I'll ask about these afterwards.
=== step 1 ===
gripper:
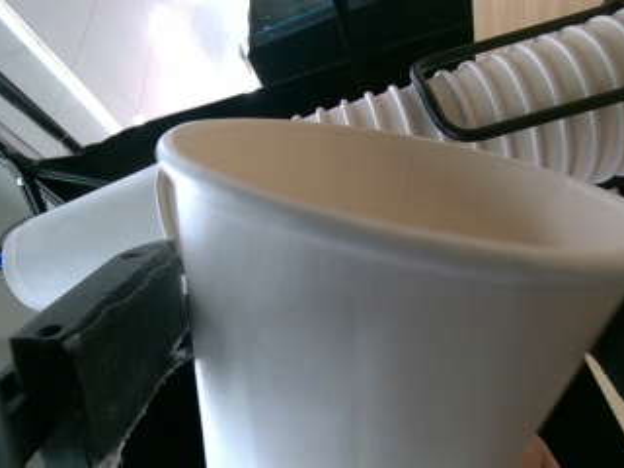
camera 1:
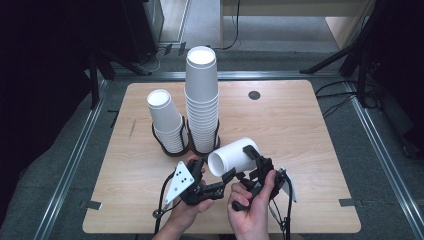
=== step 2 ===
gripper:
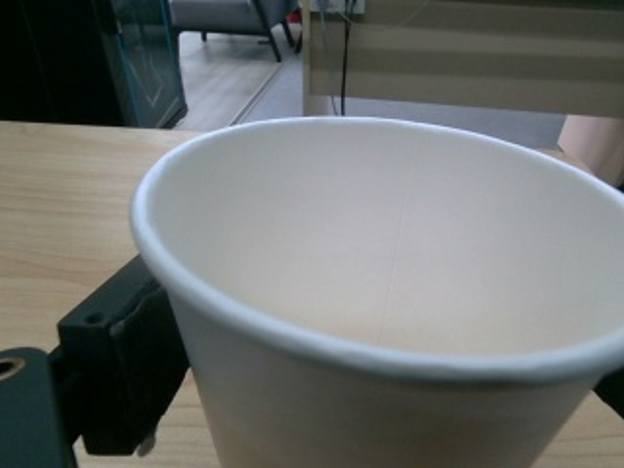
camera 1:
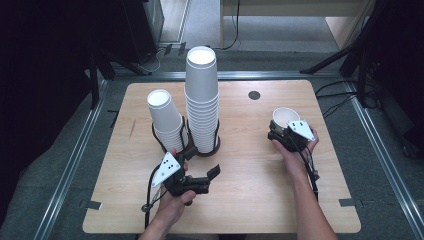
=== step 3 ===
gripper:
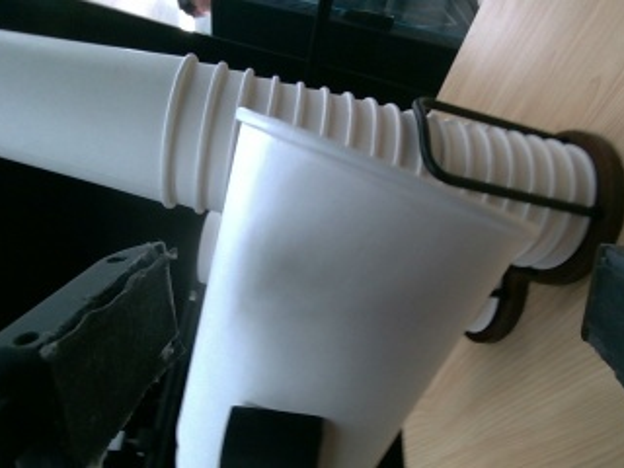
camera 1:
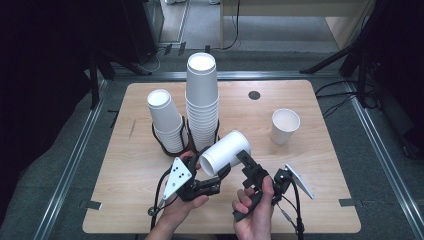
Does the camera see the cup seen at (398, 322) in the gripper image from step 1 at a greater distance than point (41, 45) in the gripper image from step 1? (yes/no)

No.

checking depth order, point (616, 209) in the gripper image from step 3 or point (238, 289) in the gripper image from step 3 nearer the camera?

Point (238, 289) in the gripper image from step 3.

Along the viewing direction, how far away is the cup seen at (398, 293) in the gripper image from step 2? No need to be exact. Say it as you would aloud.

Five inches.

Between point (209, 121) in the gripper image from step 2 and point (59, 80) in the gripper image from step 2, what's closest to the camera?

Point (59, 80) in the gripper image from step 2.

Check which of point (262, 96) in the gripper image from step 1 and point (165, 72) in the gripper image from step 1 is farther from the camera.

Point (165, 72) in the gripper image from step 1.

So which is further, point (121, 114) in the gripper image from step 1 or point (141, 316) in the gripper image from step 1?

Point (121, 114) in the gripper image from step 1.

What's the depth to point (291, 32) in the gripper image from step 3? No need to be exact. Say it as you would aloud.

Fifty-five inches.

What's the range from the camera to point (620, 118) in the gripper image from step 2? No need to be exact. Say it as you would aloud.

Fifty-five inches.

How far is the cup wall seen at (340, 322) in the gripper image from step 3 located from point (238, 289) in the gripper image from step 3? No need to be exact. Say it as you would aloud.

One inch.

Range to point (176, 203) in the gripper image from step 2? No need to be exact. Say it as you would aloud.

Three inches.

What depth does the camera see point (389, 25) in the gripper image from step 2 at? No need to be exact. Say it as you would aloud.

Fifty-two inches.

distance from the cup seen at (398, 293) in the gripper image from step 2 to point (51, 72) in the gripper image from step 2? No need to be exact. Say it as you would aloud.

Fifty-nine inches.

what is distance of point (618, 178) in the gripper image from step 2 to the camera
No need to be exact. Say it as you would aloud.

Fifty-nine inches.

